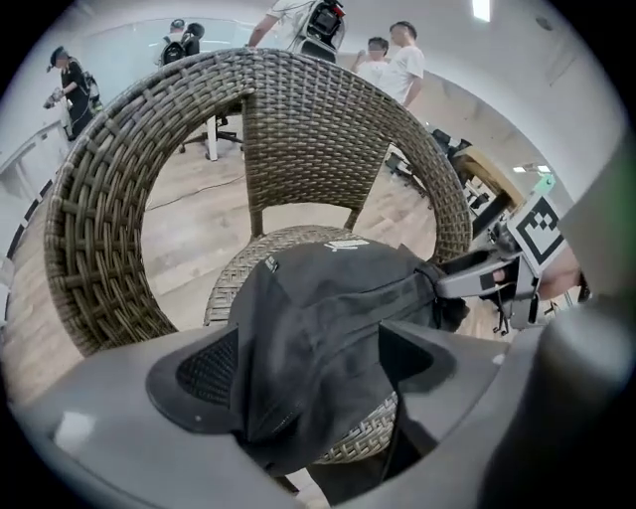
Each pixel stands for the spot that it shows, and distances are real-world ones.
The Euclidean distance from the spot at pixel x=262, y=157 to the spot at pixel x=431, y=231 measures 1952 mm.
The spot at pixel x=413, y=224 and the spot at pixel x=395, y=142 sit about 1487 mm from each other.
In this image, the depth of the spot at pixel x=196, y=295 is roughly 521 mm.
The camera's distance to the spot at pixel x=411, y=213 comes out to 1579 mm.
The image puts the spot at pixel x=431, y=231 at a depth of 1491 mm.
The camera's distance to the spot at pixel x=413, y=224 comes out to 1423 mm.
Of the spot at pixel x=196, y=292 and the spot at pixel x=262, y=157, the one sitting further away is the spot at pixel x=196, y=292.
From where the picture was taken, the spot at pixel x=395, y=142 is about 247 mm away.
